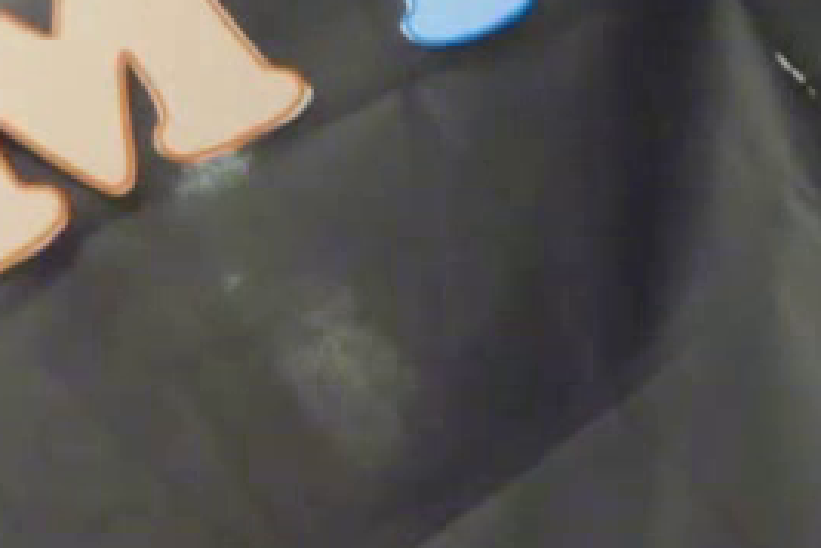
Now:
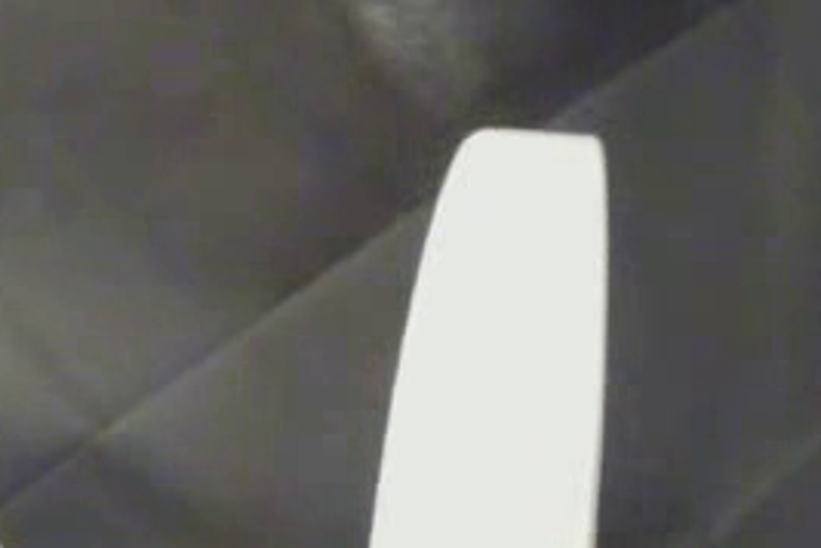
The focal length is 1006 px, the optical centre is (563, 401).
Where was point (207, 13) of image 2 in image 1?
[102, 417]
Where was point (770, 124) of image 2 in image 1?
[658, 516]
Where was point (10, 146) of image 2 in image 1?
out of view
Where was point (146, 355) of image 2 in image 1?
out of view
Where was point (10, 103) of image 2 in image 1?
out of view
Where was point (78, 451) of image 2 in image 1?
out of view
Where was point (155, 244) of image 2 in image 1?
out of view
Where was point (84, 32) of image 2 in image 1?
out of view
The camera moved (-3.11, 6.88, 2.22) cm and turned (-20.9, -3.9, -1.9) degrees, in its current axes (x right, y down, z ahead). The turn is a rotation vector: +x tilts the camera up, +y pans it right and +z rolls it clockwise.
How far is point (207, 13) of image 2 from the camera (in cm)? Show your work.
In image 1: (102, 417)
Lens distortion: too large to triangulate
Estimated depth ~ 61.3 cm
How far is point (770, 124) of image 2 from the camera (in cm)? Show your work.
In image 1: (658, 516)
Lens distortion: too large to triangulate
Estimated depth ~ 76.5 cm
